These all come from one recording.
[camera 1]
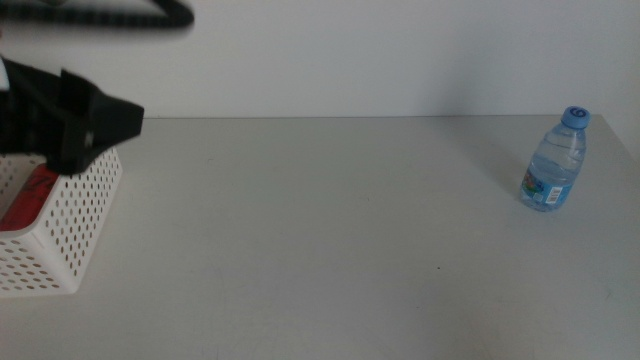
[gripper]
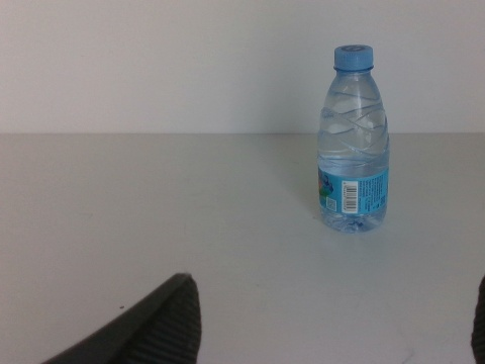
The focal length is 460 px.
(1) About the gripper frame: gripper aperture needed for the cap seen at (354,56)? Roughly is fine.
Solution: 3cm
